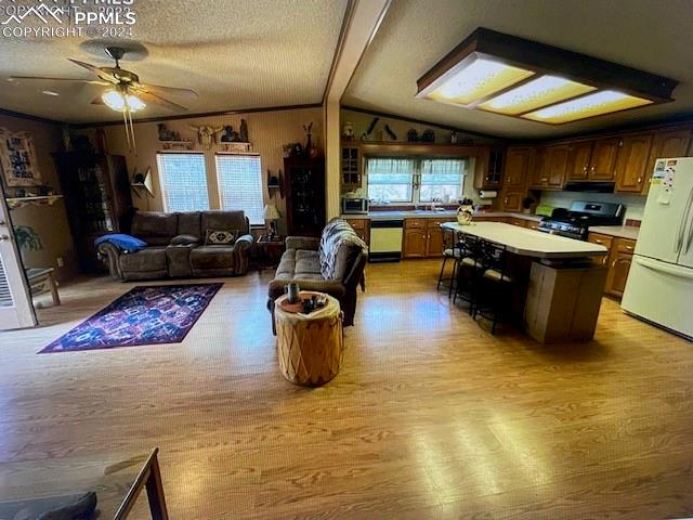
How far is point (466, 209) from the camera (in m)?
4.174
